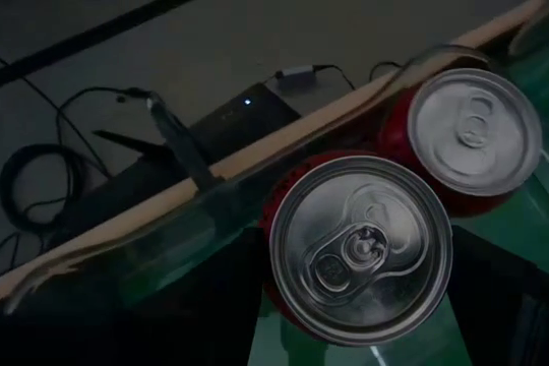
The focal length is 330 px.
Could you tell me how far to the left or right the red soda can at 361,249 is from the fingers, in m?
Right: 0.003 metres
